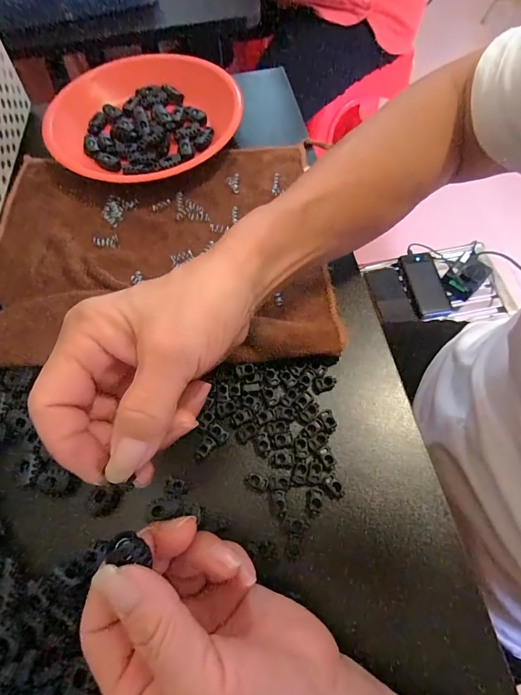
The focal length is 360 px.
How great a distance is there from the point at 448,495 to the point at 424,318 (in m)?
0.51

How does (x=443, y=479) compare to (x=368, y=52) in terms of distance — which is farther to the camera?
(x=368, y=52)

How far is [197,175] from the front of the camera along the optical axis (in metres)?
0.35

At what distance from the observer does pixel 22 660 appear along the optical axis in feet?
0.62

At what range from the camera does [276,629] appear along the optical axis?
0.17m

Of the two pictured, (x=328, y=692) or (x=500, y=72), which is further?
(x=500, y=72)

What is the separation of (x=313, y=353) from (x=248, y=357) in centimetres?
4.7

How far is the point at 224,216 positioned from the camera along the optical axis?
0.34 metres

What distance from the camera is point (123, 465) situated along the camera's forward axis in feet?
0.52

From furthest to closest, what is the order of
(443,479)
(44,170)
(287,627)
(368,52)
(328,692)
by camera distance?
(368,52)
(44,170)
(443,479)
(287,627)
(328,692)

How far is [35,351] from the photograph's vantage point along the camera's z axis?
268mm

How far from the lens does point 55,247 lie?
0.33m

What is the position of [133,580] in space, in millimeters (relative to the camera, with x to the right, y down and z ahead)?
(-51, 93, 146)

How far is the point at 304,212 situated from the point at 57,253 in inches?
9.26

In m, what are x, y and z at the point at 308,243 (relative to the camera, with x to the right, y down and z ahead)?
(0.029, -0.064, 0.224)

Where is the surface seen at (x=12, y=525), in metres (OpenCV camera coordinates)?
(-0.159, 0.114, 0.233)

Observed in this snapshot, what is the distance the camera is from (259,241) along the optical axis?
195mm

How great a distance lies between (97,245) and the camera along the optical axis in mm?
326

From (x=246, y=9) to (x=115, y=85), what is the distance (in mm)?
594

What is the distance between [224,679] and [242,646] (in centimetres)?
1.8

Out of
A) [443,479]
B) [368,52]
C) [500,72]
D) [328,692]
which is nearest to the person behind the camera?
[328,692]

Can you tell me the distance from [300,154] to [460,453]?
31.9 cm
